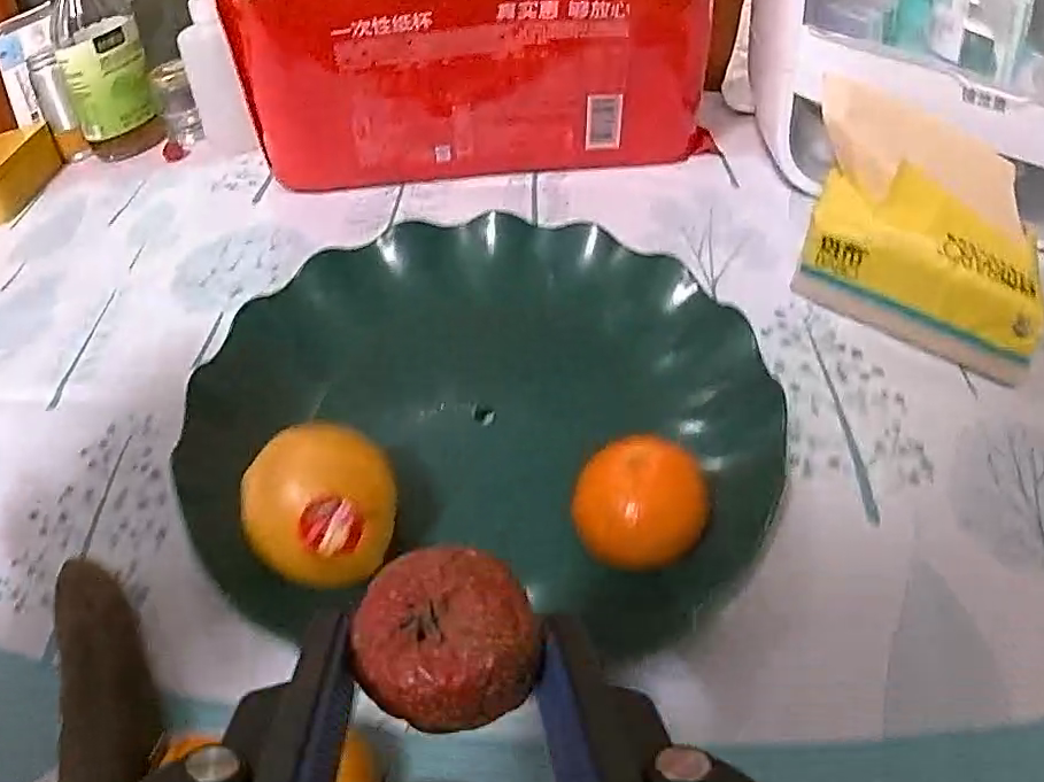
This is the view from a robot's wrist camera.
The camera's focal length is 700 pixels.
- the small dark red bumpy fruit at [443, 629] range from camera (m): 0.106
- measured depth of the small orange at [642, 500] (m): 0.220
- the small dark red bumpy fruit at [443, 629] grip opening (m): 0.029
- the small orange at [642, 500] est. width (m): 0.046
